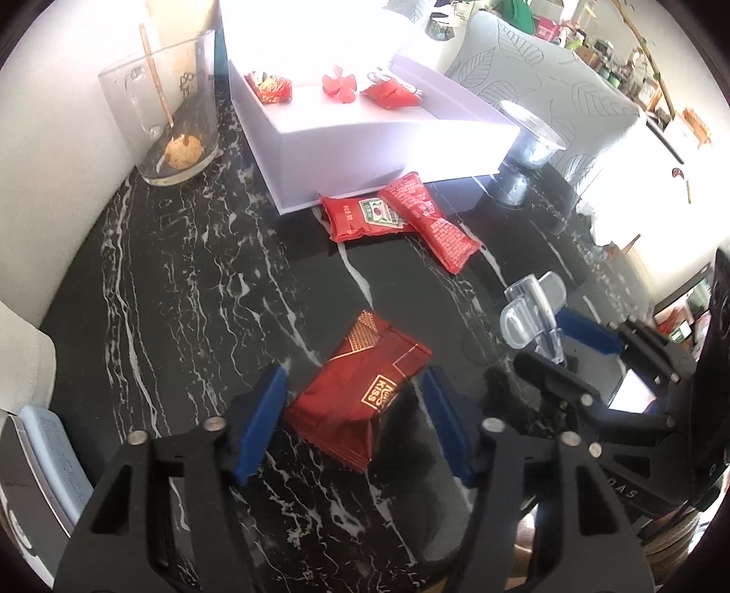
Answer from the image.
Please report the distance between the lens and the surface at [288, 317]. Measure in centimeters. approximately 14.0 cm
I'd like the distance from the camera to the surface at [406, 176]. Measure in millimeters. approximately 182 mm
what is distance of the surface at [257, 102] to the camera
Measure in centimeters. approximately 14.1 cm
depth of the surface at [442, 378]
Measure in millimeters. approximately 102 mm
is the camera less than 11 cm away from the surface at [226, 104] no
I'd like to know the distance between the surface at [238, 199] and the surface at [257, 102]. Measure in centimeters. approximately 6.9 cm
